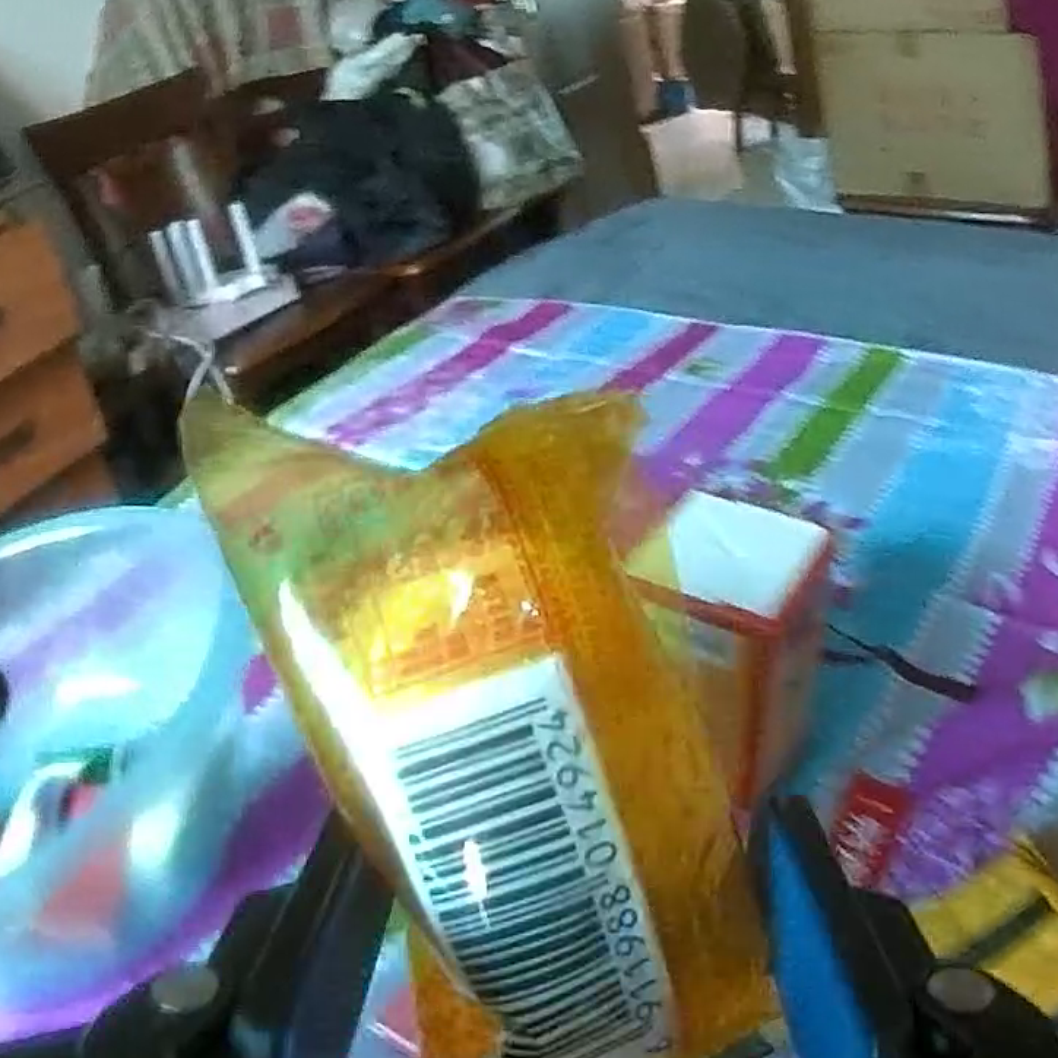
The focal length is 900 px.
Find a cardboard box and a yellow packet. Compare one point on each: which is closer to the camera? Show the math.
Cardboard box: at (925, 117), depth ~ 133.6 cm
Yellow packet: at (503, 731), depth ~ 10.0 cm
Compare the depths: 10.0 < 133.6
Answer: yellow packet
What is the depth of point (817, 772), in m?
0.428
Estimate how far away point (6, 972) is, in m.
0.349
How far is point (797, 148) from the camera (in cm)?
183.2
